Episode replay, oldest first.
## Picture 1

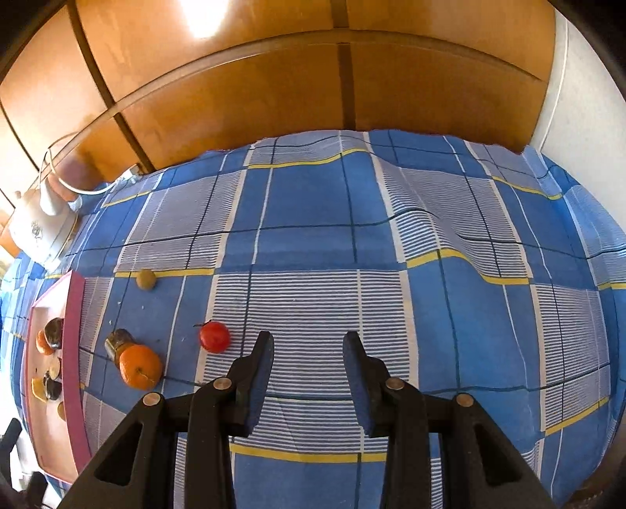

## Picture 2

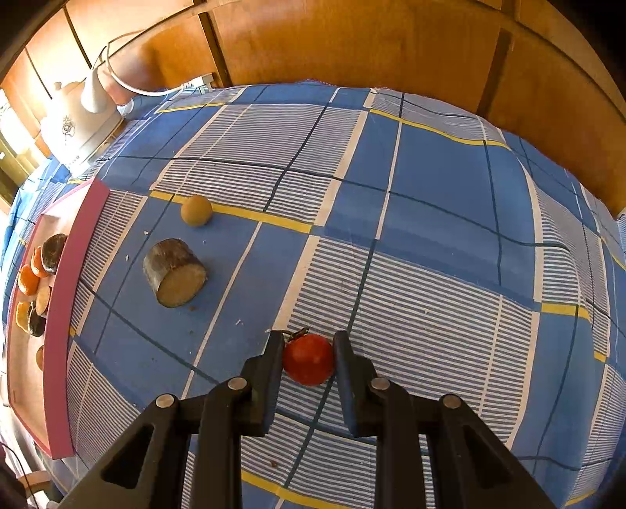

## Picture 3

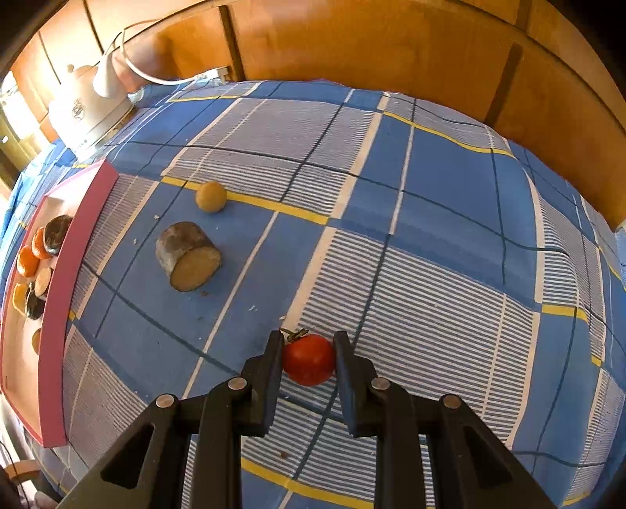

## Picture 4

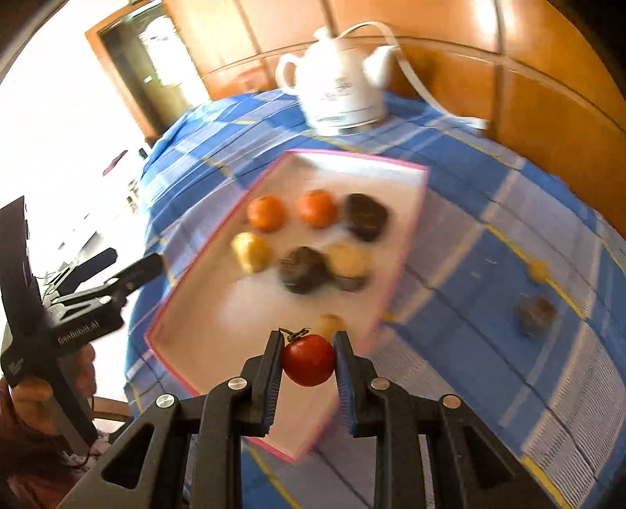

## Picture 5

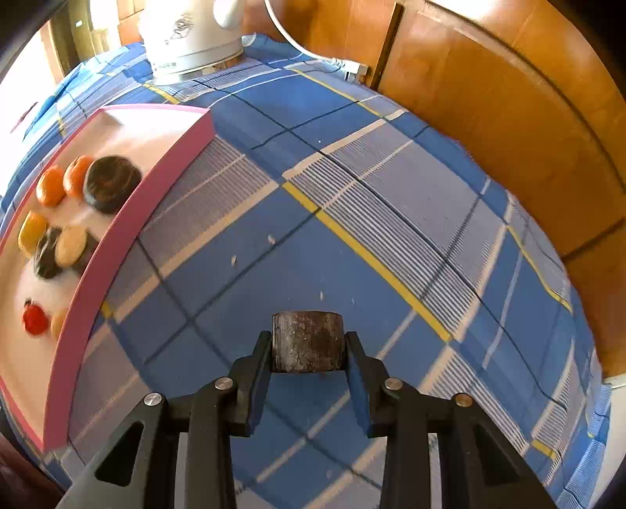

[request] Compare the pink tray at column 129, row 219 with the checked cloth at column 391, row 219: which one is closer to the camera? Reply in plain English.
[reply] That would be the pink tray.
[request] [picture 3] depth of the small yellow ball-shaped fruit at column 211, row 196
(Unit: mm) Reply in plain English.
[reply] Around 155 mm.
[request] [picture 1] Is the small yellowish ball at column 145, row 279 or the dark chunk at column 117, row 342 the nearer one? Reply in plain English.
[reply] Closer: the dark chunk
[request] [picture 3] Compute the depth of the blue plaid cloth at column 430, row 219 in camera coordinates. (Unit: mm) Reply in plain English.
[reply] Roughly 153 mm.
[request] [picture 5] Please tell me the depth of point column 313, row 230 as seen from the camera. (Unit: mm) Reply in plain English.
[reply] Depth: 161 mm.
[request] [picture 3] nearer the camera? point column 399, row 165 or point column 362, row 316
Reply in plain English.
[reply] Point column 362, row 316 sits closer.
